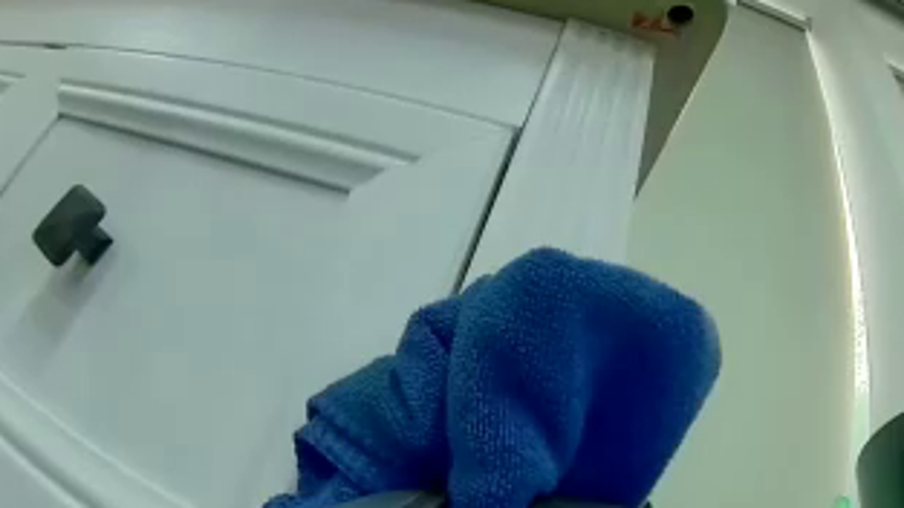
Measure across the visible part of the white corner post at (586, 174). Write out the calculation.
Physical size ≈ 5.0 cm
Endpoints: (514, 147), (633, 193)
Apparent size = √((633 - 514)² + (193 - 147)²) = 128 px
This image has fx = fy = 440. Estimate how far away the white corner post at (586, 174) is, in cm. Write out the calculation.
Depth = focal length × physical size / apparent size = 440 × 5.0 / 128 = 17.2 cm
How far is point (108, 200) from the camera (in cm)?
15.7
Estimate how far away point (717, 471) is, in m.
0.717
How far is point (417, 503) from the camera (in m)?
0.098
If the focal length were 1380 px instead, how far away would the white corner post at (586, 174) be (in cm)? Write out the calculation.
Depth = focal length × physical size / apparent size = 1380 × 5.0 / 128 = 53.9 cm
